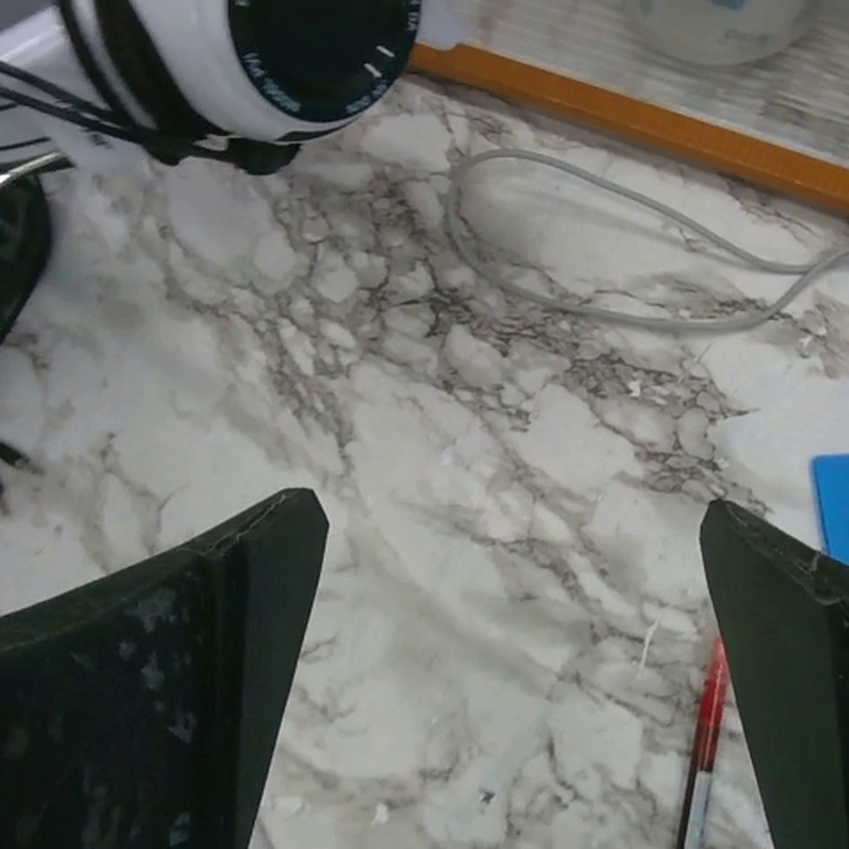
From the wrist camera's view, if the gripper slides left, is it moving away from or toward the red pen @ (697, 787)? away from
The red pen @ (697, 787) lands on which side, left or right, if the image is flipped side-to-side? left
